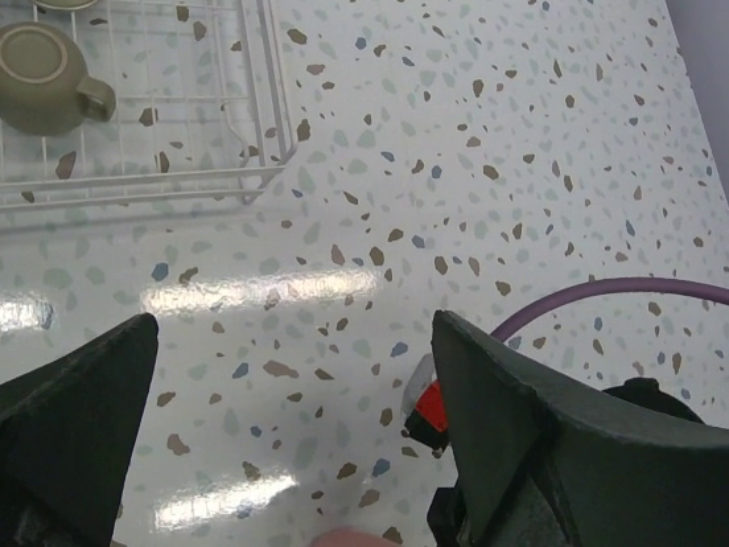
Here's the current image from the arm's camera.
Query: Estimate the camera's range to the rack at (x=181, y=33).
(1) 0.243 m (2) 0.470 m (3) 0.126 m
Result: (2) 0.470 m
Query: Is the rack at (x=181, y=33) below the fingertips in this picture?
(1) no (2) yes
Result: (1) no
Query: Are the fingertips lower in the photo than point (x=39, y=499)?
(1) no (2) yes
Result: (1) no
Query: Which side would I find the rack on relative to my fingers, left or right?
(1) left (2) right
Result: (1) left
